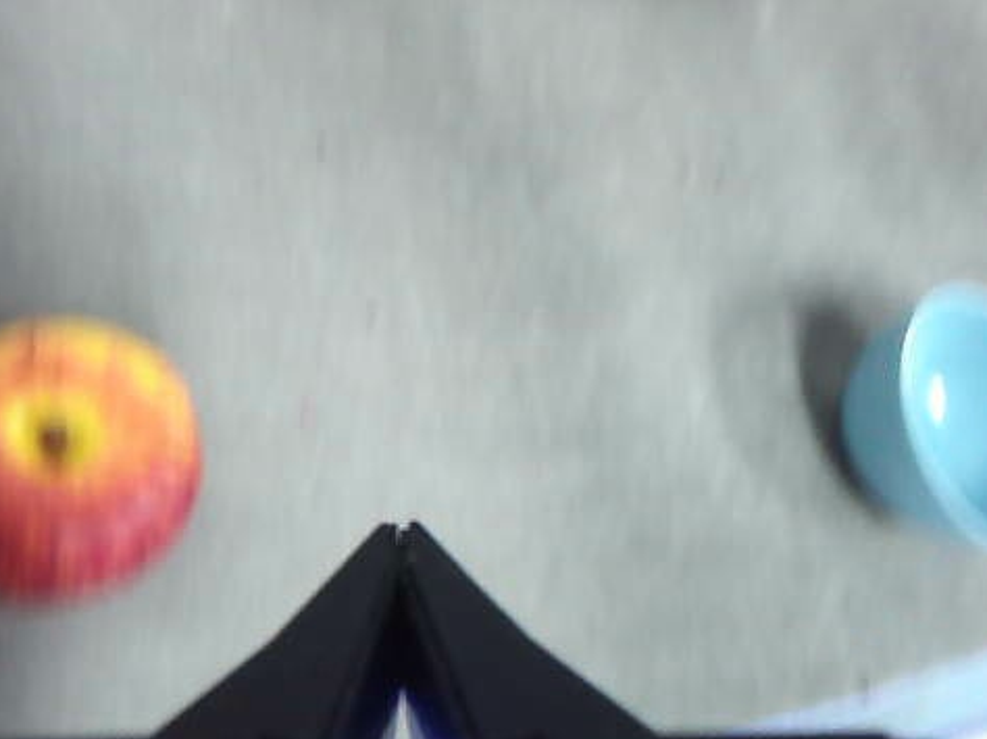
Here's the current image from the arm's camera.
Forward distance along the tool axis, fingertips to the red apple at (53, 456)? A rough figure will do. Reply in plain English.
Measured along the approach axis, the fingertips are short of the red apple at (53, 456) by 10 centimetres.
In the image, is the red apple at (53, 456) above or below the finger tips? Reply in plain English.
The red apple at (53, 456) appears above the finger tips in the image.
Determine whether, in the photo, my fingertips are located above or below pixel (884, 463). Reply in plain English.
In the photo, the fingertips are below pixel (884, 463).
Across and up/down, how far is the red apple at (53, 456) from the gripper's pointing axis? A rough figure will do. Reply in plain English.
The sideways and vertical offset from the gripper's axis to the red apple at (53, 456) is 8 centimetres left and 3 centimetres down.
